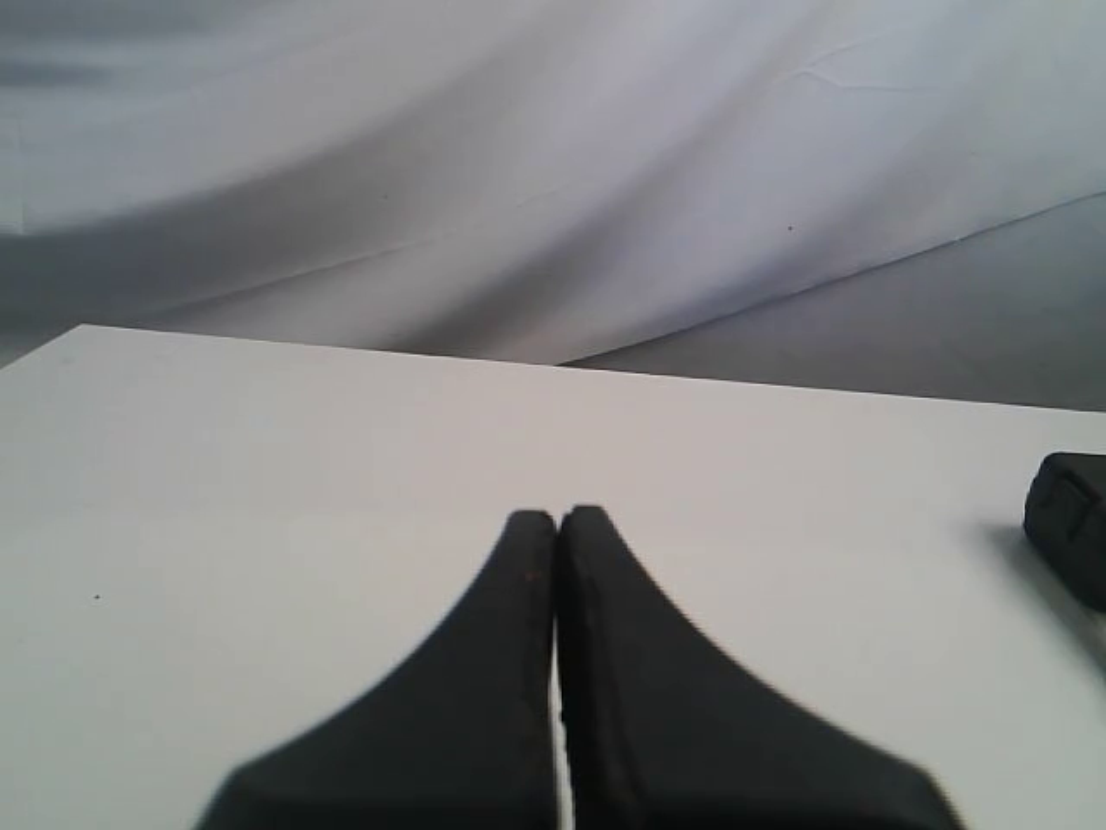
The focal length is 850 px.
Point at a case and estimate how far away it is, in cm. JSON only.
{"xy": [1072, 521], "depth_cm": 46.6}
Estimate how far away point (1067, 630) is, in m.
0.44
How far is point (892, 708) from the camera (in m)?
0.38
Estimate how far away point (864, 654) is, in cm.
41.5
